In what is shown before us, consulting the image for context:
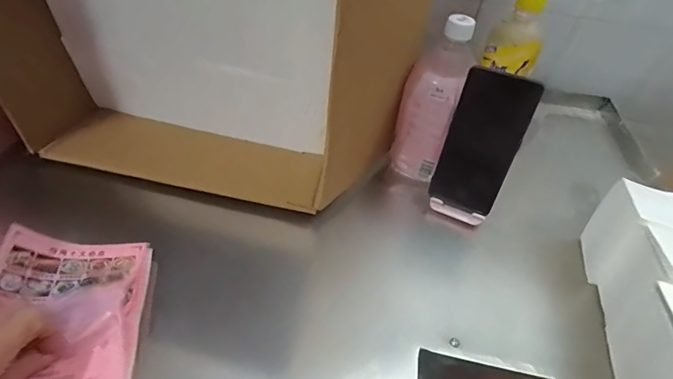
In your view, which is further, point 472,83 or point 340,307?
point 340,307

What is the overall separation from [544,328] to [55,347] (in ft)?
1.56

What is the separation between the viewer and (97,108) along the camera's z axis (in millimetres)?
534

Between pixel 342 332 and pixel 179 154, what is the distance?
1.129 feet

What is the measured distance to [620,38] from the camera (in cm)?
61.8

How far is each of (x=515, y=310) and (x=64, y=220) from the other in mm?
584

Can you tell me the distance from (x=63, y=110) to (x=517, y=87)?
55.5 cm

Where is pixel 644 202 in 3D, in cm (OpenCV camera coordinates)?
(30.1, 1.3, 37.0)

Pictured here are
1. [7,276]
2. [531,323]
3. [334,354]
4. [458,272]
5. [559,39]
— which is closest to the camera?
[7,276]

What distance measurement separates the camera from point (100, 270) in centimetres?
35.5

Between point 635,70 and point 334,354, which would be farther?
point 635,70

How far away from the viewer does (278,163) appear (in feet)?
2.06

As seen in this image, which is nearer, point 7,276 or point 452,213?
point 7,276

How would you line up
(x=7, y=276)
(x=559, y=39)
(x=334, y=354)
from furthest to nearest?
1. (x=559, y=39)
2. (x=334, y=354)
3. (x=7, y=276)

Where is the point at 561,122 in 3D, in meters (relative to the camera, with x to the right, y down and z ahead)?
(0.382, -0.113, 0.647)

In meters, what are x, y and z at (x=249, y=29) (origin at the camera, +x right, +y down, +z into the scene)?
(-0.181, -0.333, 0.792)

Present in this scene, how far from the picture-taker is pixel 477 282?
18.82 inches

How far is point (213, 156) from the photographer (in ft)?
1.78

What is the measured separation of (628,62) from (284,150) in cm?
59.5

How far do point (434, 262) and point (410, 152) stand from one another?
0.487ft

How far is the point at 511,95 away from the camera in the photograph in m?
0.39

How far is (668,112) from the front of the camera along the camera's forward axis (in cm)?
66.8

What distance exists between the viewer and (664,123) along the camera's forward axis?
67.6 cm
